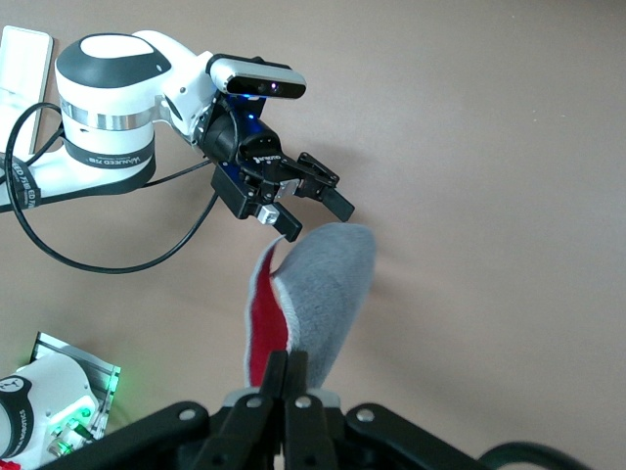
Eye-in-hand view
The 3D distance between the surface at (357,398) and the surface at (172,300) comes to 0.371 m.
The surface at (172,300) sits 0.694 m from the camera.
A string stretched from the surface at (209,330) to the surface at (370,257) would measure 0.521 m.
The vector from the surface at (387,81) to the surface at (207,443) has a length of 0.609 m.
